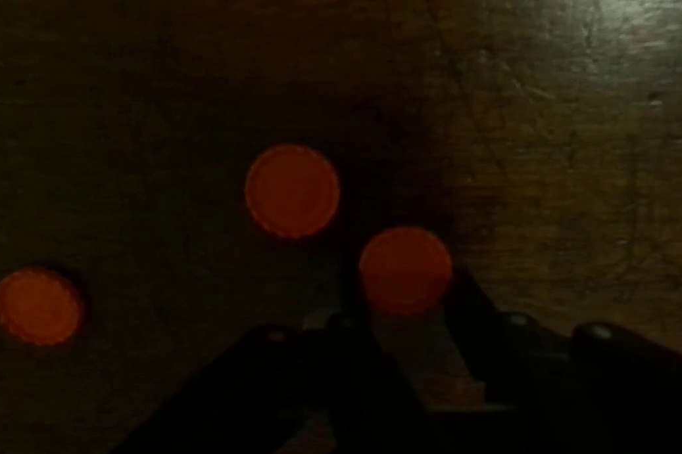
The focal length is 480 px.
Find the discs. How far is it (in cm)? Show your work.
Location: (404, 271)
Opposite edges: (361, 281), (452, 259)
Size in pixels = sqrt((452 - 361)**2 + (281 - 259)**2) = 94 px
Physical size ~ 2.9 cm
Distance from the camera = focal length * physical size / size in pixels = 480 * 2.9 / 94 = 14.8 cm
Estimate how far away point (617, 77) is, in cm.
14.4
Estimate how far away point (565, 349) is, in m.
0.12
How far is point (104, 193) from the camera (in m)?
0.17
